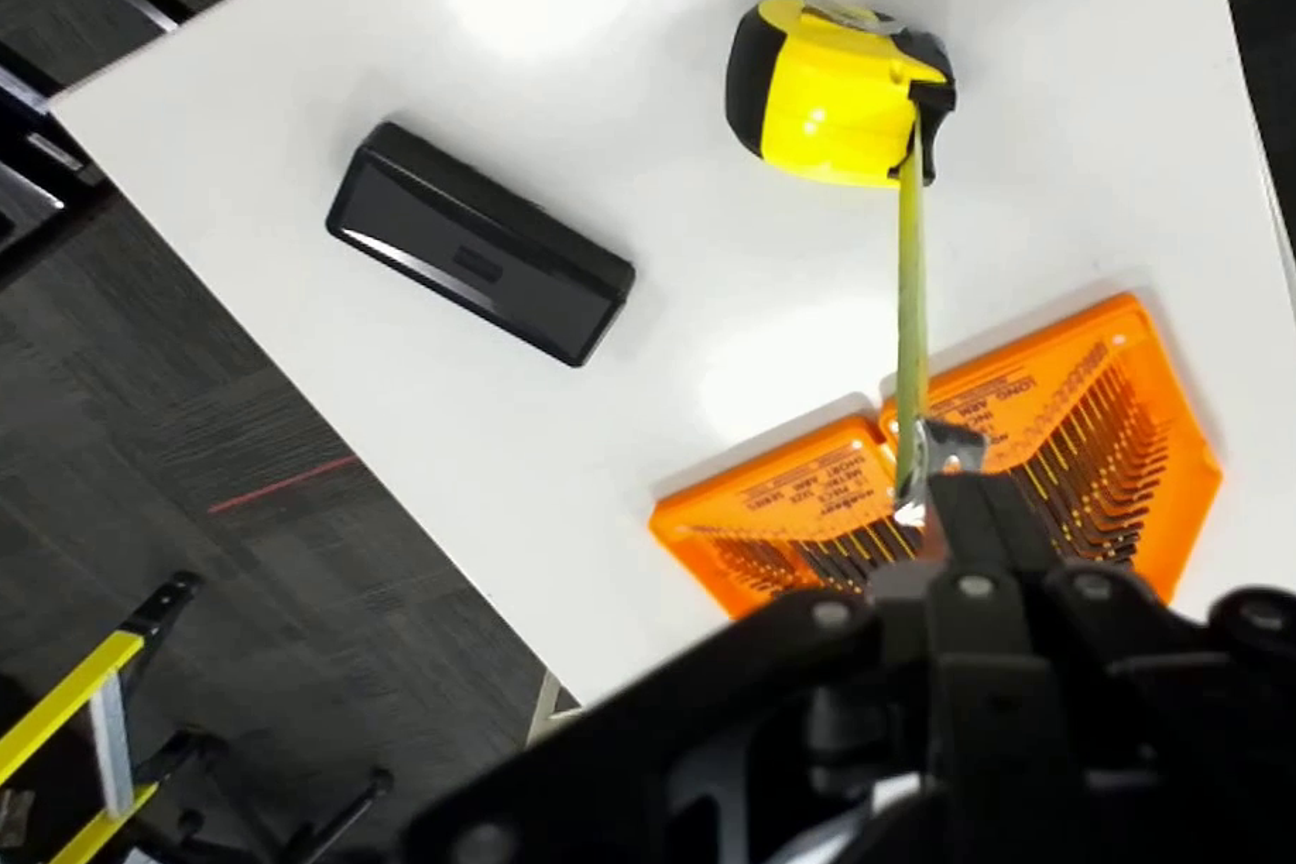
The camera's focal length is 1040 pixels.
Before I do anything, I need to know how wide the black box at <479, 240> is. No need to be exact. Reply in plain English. It's about 2 inches across.
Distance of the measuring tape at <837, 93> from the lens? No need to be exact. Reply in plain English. Looks like 13 inches.
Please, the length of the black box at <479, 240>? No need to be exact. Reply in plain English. Looks like 5 inches.
